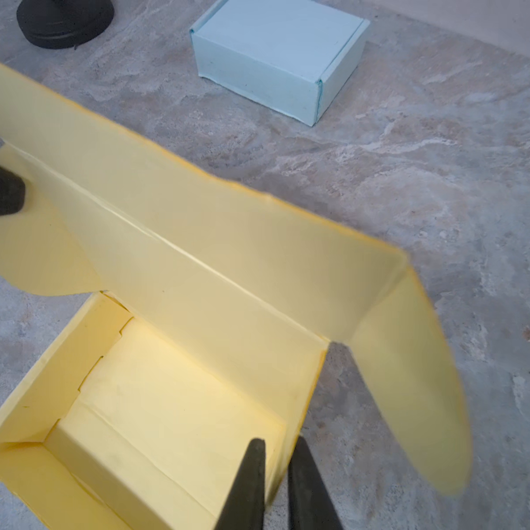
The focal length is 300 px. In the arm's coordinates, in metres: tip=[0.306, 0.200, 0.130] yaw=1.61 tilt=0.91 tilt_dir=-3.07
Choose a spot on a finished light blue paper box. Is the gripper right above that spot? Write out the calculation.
Finished light blue paper box: at (278, 50)
Where the gripper would land: (274, 446)
Error right in the picture: about 0.009 m
Error up in the picture: about 0.322 m
Picture right, in the arm's axes = (cos(yaw), sin(yaw)) = (cos(1.61), sin(1.61)) = (-0.039, 0.999)
Picture up, in the arm's axes = (-sin(yaw), cos(yaw)) = (-0.999, -0.039)
Move = error right * picture right + error up * picture up = 0.009 * (-0.039, 0.999) + 0.322 * (-0.999, -0.039) = (-0.322, -0.004) m
New position = tip + move = (0.306, 0.200) + (-0.322, -0.004) = (-0.016, 0.196) m
Length of the move = sqrt((-0.322)^2 + (-0.004)^2) = 0.322 m
Lined up (within 0.02 m)? 0.322 >= 0.02, so no
